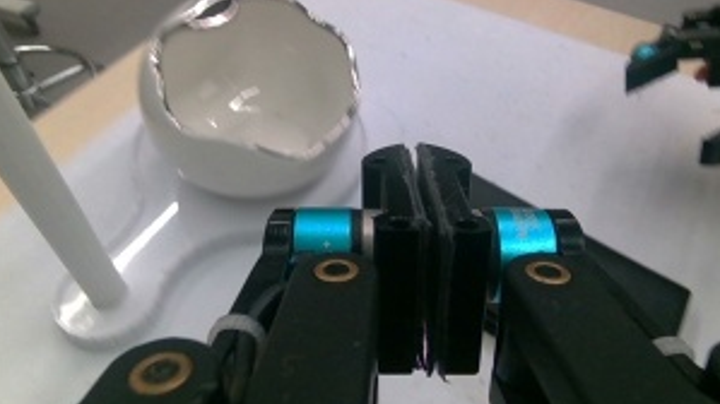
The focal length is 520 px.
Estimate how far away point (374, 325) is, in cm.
6.5
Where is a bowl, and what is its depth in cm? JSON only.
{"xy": [246, 73], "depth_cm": 35.5}
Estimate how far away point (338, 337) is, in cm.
6.1
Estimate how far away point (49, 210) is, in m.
0.233
